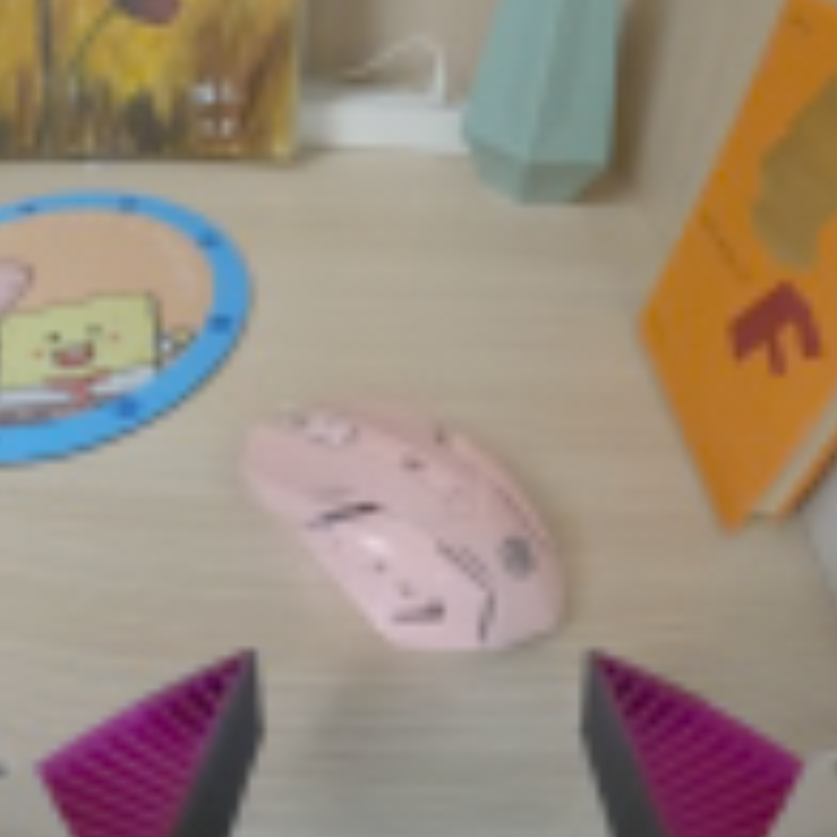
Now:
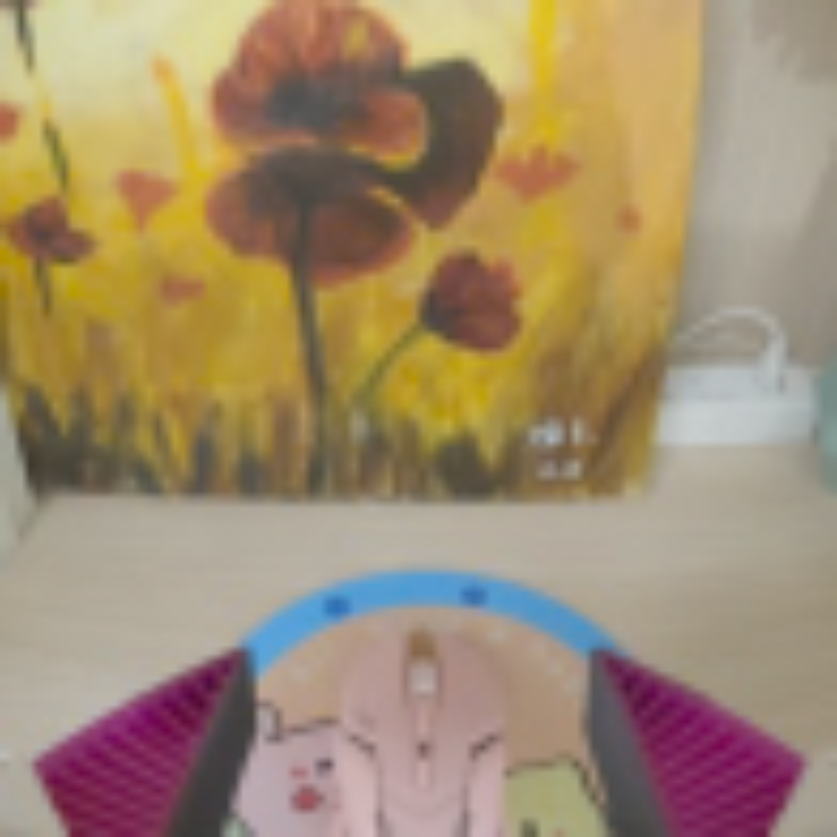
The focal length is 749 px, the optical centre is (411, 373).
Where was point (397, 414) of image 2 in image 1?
[97, 77]
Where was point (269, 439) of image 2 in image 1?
[14, 101]
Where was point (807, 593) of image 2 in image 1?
[423, 233]
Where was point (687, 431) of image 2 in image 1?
[355, 132]
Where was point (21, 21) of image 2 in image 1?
out of view
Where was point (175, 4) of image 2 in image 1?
out of view
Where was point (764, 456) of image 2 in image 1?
[427, 159]
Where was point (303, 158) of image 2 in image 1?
out of view
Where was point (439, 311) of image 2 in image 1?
out of view
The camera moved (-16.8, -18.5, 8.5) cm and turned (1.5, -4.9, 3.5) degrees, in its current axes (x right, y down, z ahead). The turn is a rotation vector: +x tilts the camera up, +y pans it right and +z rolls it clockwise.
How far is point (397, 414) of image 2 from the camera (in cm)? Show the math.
Same point in image 1: (97, 77)
Lens distortion: too large to triangulate
Depth by eye ≈ 35.8 cm
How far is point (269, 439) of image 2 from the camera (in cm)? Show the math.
Same point in image 1: (14, 101)
Lens distortion: too large to triangulate
Depth by eye ≈ 36.7 cm
